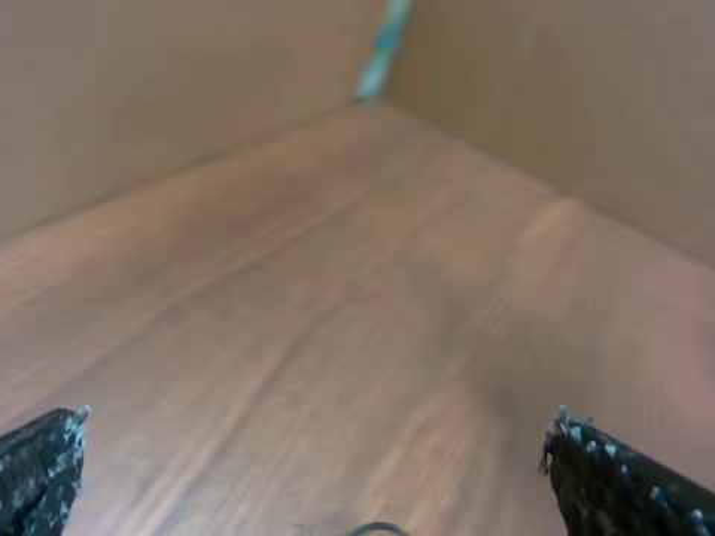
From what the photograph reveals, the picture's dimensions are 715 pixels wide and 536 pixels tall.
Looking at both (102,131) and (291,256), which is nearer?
(102,131)

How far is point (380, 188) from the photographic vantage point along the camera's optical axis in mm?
673

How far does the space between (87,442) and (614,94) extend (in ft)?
2.613

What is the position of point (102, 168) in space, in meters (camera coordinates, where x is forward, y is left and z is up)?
(0.452, 0.248, 0.096)

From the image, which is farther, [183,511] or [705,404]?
[705,404]

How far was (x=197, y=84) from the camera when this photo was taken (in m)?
0.502

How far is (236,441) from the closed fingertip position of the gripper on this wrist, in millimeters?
272

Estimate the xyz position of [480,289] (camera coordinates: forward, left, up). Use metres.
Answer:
(0.561, -0.138, -0.024)

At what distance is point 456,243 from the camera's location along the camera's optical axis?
0.620 m

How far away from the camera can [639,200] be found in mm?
784

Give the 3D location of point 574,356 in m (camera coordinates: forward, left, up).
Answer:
(0.518, -0.224, -0.092)

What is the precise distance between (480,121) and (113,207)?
62.1cm

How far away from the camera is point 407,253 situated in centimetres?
57.2

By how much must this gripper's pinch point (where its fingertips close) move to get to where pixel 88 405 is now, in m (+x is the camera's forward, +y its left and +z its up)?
(0.231, 0.181, -0.063)

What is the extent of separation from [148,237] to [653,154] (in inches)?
28.33

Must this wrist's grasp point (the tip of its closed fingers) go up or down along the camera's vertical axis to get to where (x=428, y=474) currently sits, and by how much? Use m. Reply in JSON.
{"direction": "down", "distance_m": 0.121}

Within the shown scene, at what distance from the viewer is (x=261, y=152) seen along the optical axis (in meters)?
0.657

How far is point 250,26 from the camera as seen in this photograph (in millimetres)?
525

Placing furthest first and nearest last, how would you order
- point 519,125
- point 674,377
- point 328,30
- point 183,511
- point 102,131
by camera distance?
1. point 519,125
2. point 328,30
3. point 674,377
4. point 102,131
5. point 183,511

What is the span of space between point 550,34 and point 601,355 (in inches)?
19.39

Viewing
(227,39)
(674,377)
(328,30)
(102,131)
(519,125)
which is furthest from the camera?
(519,125)

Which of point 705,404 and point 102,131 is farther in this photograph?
point 705,404

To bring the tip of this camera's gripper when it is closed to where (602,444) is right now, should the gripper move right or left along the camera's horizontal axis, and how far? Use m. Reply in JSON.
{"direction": "right", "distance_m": 0.048}

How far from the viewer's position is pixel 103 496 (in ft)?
0.940

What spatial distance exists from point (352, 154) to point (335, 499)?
0.517 metres

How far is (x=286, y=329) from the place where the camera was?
0.431m

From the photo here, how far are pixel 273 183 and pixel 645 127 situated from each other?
555 millimetres
